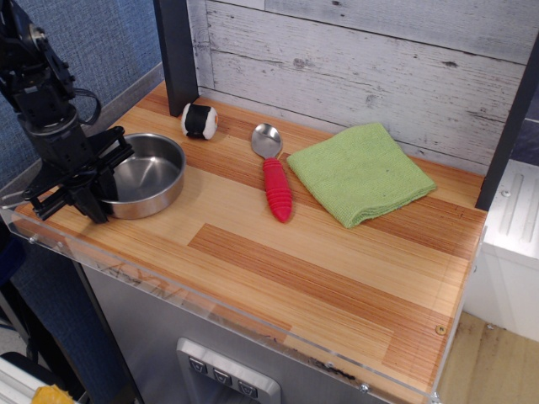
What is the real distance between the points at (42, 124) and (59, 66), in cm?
4.7
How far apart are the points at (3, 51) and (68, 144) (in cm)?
10.0
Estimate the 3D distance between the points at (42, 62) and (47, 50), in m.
0.011
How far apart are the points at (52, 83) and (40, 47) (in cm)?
3.4
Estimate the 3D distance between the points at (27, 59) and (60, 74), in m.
0.034
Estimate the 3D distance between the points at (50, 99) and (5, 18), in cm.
6.9
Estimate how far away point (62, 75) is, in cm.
38.3
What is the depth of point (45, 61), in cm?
36.4
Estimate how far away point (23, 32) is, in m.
0.330
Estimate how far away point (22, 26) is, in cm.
33.1
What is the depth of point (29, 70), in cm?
38.7
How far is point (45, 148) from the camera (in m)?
0.418
